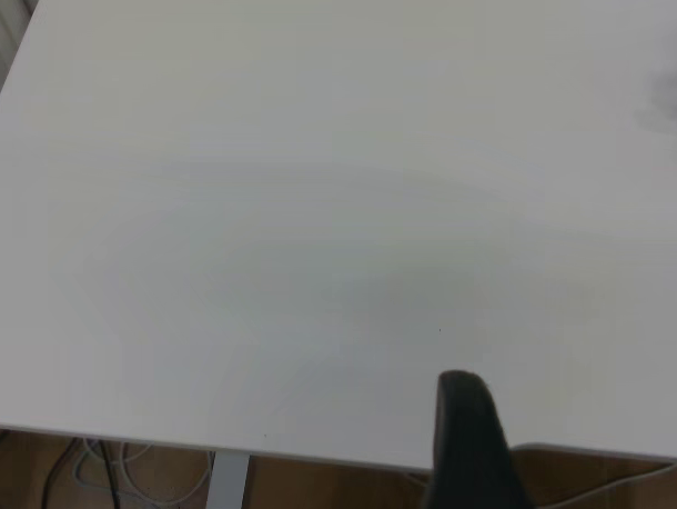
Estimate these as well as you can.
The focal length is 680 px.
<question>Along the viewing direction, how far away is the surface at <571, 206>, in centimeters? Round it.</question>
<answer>Roughly 54 centimeters</answer>
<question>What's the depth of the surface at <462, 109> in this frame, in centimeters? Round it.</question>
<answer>Roughly 59 centimeters</answer>
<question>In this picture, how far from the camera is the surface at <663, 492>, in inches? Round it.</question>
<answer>Roughly 56 inches</answer>
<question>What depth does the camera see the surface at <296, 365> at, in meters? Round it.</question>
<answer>Roughly 0.49 meters</answer>
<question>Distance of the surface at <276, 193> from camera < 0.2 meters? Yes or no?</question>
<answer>No</answer>
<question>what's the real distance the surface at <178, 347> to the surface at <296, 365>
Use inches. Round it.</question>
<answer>Roughly 3 inches</answer>
